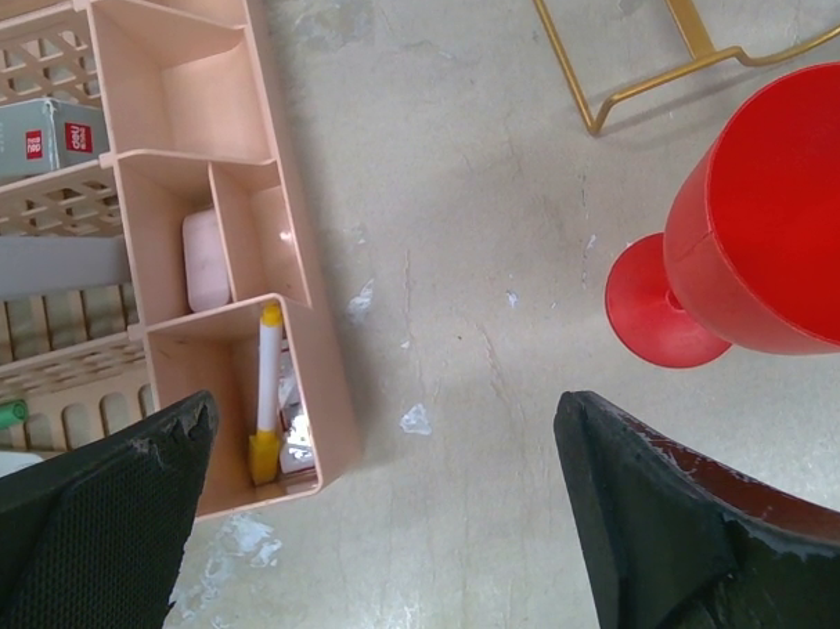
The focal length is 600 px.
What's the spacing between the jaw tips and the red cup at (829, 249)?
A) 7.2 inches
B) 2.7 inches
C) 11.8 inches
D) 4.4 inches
A)

